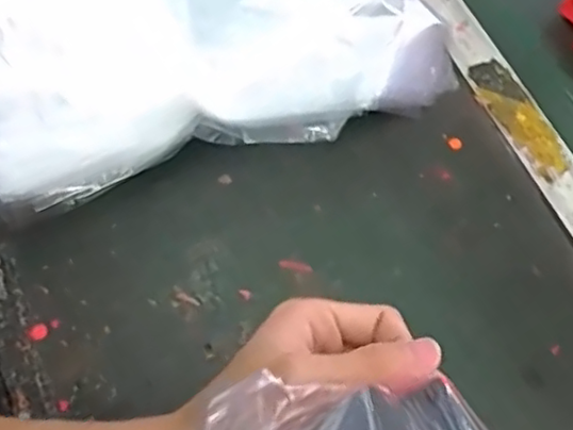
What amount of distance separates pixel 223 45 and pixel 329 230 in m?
0.17

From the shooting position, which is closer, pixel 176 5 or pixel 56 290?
pixel 56 290

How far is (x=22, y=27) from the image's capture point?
1.753 feet

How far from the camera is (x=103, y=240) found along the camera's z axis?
1.583ft

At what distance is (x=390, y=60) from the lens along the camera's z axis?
19.59 inches

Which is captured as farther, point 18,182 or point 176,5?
point 176,5

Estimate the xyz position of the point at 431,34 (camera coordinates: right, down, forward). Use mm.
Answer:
(117, -145, 525)

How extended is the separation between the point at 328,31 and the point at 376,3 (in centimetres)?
4.6

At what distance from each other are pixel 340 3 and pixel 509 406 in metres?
0.32

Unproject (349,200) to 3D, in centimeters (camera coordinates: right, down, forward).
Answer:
(4.7, -1.1, 49.3)

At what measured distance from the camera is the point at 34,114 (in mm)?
487

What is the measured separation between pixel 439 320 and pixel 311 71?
200 millimetres

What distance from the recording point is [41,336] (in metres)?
0.46

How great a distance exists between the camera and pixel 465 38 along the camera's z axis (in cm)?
55.2

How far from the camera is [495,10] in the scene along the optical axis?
97.7 cm

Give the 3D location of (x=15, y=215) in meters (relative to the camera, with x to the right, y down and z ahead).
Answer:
(-0.182, -0.001, 0.455)

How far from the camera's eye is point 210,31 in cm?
52.9

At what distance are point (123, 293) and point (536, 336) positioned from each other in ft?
0.93

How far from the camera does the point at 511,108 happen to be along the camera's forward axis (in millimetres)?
528

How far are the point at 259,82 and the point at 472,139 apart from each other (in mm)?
172
